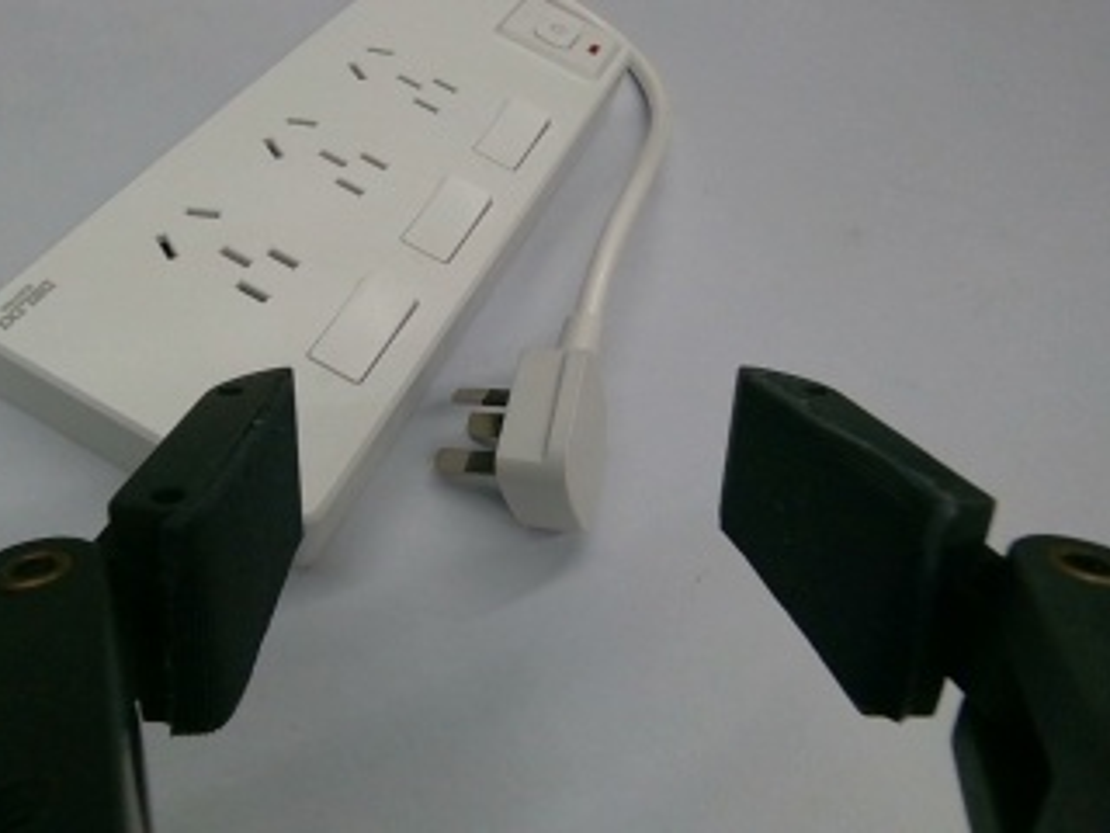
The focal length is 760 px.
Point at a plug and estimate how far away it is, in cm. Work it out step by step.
Location: (539, 428)
Edge pixels: (522, 359), (522, 522)
Size in pixels = 522 − 359 = 163 px
Actual size ≈ 3.8 cm
Depth = focal length × actual size ÷ size in pixels = 760 × 3.8 ÷ 163 = 17.7 cm
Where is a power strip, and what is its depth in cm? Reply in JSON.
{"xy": [303, 241], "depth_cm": 18.7}
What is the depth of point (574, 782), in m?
0.160
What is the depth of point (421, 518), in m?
0.183
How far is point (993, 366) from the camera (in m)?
0.261
